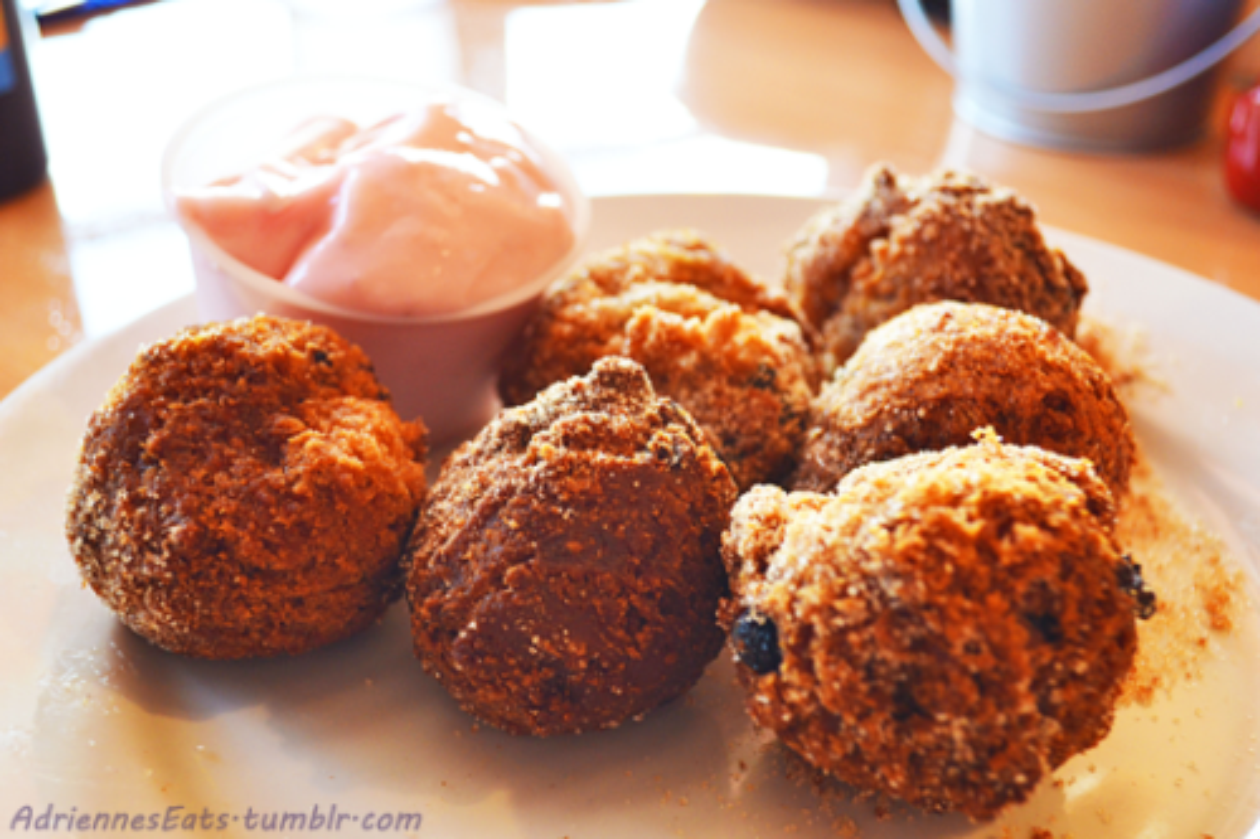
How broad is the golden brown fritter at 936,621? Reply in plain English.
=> I'd say 45 millimetres.
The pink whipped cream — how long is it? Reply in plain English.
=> Around 56 millimetres, longest side.
